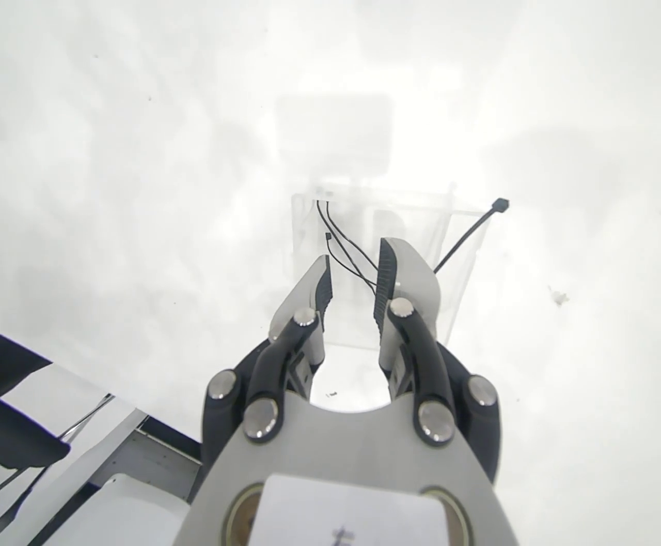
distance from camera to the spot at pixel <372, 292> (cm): 17.5
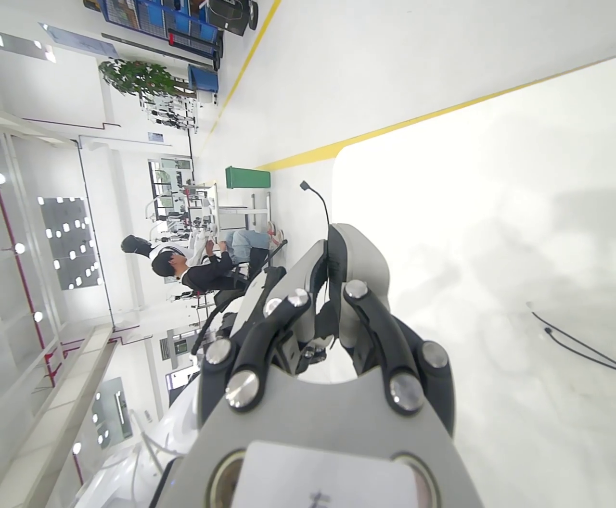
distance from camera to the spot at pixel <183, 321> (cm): 519.3
